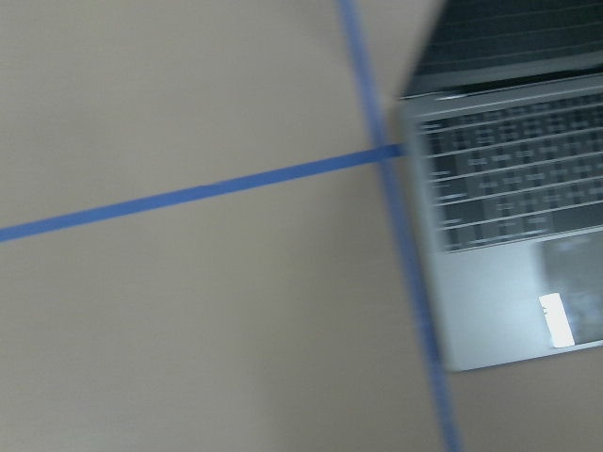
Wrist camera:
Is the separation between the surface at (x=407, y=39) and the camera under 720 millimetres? yes
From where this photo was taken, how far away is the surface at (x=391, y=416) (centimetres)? 34.4
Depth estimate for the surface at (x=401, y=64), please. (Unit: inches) 13.3
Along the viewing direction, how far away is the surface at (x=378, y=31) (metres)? 0.335
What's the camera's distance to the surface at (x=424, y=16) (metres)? 0.337
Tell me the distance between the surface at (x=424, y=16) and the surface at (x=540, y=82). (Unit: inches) 4.1
